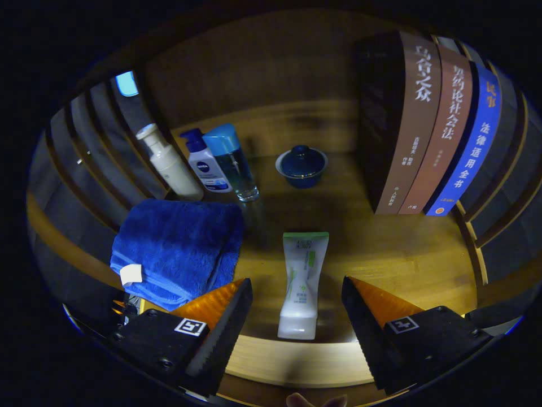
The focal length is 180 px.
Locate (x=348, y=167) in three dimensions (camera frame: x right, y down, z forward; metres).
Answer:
(0.135, -0.076, 0.303)

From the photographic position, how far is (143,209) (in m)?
0.226

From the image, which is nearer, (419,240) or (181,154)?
(419,240)

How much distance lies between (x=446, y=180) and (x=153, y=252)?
1.197 ft

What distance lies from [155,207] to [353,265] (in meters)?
0.277

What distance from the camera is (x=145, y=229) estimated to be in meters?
0.208

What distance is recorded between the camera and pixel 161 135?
22.9 cm

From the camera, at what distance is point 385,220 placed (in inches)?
8.42

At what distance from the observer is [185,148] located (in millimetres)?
371

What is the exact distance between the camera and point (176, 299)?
15.9 centimetres

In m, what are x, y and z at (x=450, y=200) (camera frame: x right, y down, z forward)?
(0.231, -0.009, 0.156)

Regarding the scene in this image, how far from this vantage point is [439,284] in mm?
129

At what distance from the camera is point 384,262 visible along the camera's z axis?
17.8 centimetres

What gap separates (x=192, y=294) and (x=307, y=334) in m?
0.118

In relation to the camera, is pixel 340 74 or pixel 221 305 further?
pixel 340 74

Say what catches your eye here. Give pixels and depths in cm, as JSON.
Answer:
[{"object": "folded blue towel", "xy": [176, 248], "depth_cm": 18.8}, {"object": "wooden countertop", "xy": [411, 259], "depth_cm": 16.6}, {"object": "small blue lidded bowl", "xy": [302, 165], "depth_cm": 25.2}]

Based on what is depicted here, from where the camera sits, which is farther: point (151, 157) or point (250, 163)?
point (250, 163)

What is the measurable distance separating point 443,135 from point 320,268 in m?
0.210
